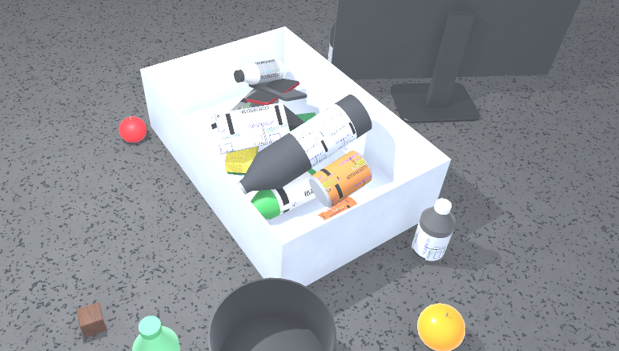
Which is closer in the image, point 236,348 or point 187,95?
point 236,348

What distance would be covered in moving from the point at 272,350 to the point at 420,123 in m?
0.746

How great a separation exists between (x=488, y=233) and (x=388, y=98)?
49.9 centimetres

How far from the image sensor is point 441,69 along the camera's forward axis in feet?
4.465

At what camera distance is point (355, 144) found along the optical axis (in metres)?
1.318

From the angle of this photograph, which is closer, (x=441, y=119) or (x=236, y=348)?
(x=236, y=348)

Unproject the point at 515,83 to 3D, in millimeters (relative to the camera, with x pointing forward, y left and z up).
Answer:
(1571, -605, 270)

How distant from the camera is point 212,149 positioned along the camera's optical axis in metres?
1.282

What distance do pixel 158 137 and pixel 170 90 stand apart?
0.120 meters

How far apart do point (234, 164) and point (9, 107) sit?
25.13 inches

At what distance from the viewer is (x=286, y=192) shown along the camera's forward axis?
1.111 metres

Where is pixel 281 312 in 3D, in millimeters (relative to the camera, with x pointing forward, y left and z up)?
(964, 51, -250)

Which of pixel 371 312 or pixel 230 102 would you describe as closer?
pixel 371 312

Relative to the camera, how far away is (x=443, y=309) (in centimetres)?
92.3

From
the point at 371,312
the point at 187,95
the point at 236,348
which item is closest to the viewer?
the point at 236,348

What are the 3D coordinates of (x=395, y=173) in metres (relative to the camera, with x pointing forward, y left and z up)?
(1.221, -0.198, 0.005)

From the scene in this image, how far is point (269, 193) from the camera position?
1.101 metres

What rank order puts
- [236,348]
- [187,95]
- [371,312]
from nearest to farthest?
[236,348] < [371,312] < [187,95]

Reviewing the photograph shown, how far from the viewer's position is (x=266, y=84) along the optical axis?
4.508 feet

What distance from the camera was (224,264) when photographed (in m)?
1.050

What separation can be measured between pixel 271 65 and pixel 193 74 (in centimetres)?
19.5

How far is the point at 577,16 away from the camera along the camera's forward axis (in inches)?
74.85

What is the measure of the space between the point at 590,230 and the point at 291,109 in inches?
30.18
